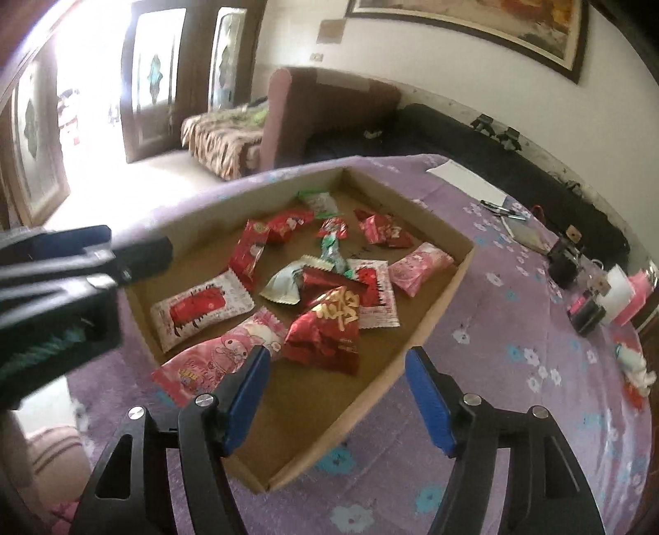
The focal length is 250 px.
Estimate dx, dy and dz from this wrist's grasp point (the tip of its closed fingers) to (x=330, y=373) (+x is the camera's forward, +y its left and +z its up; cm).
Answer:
(3.5, 0.5, -2.4)

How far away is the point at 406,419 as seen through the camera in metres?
0.153

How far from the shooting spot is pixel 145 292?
16.9 cm

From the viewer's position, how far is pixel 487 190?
52.5cm

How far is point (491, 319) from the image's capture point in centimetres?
23.6

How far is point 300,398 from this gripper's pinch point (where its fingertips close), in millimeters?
48

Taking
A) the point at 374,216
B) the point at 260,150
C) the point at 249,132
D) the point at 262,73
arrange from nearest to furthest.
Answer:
the point at 374,216
the point at 260,150
the point at 249,132
the point at 262,73

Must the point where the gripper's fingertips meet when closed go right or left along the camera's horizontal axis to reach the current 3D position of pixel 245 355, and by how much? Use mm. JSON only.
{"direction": "left", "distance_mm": 53}

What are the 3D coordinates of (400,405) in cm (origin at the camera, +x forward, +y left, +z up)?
(16.0, -4.6, -8.6)

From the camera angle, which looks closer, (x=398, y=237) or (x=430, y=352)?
(x=430, y=352)

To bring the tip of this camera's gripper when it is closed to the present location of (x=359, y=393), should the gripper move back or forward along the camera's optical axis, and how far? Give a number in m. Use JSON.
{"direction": "forward", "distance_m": 0.030}

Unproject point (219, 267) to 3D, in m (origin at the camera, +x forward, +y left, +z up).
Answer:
(0.204, 0.101, 0.014)

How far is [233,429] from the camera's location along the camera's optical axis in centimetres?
6.6

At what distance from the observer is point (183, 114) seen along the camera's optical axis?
1994mm

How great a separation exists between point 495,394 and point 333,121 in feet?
4.899

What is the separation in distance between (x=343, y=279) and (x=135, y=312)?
0.152m

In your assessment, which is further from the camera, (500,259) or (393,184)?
(393,184)

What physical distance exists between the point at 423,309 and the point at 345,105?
1.445m

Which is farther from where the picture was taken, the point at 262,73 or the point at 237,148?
the point at 262,73

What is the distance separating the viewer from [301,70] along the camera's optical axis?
915 millimetres

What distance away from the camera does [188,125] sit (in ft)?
5.831

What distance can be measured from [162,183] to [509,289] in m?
2.292

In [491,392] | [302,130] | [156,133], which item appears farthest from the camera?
[156,133]

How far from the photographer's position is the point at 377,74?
149.7cm

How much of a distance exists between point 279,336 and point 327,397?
5.2cm

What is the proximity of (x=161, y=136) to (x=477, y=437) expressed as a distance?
3.252 m

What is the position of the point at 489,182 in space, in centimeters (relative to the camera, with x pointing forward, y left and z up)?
(117.2, -87.8, 57.9)
